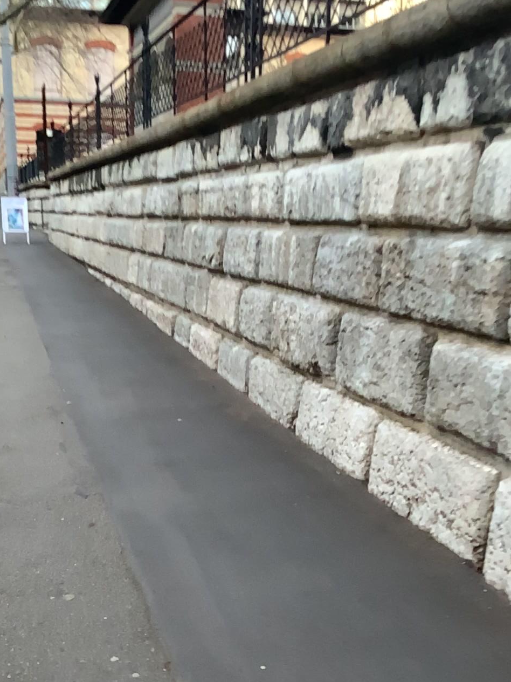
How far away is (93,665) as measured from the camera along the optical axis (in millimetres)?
2689

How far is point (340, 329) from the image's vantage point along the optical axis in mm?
4916

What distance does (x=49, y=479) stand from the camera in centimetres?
440

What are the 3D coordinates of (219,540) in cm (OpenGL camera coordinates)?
(-16, -87, -370)

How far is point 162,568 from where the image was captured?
134 inches

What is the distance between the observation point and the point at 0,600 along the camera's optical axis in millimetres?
3112

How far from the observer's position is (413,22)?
13.5ft

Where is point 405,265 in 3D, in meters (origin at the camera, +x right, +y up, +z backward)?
(0.74, 0.37, -4.29)

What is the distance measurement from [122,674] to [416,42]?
10.2ft

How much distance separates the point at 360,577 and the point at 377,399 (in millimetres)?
1309

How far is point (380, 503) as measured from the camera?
4.24 meters

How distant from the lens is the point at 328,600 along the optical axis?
10.4 ft

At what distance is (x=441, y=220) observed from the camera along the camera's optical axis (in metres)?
4.00

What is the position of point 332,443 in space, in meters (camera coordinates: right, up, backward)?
(0.44, -0.59, -4.92)
